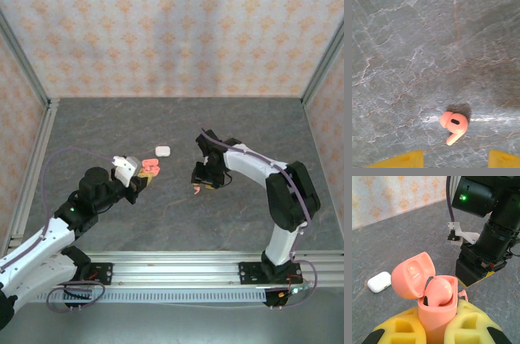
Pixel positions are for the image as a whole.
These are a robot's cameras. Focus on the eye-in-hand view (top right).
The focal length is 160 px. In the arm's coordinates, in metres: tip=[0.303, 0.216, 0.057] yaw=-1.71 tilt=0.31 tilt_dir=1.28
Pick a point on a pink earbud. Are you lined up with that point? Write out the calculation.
Pink earbud: pixel (453, 123)
Going straight down, the gripper lands at: (468, 127)
Offset right in the picture ≈ -0.011 m
Offset up in the picture ≈ 0.004 m
Picture right, in the arm's axes = (cos(yaw), sin(yaw)) = (cos(-1.71), sin(-1.71)) = (-0.139, -0.990)
Picture up, in the arm's axes = (-sin(yaw), cos(yaw)) = (0.990, -0.139)
Move = offset right × picture right + offset up × picture up = -0.011 × (-0.139, -0.990) + 0.004 × (0.990, -0.139) = (0.005, 0.010) m
Target = tip + move = (0.303, 0.216) + (0.005, 0.010) = (0.308, 0.226) m
Length of the move = √(0.005² + 0.010²) = 0.011 m
Lined up (within 0.02 m)? 0.011 < 0.02, so yes
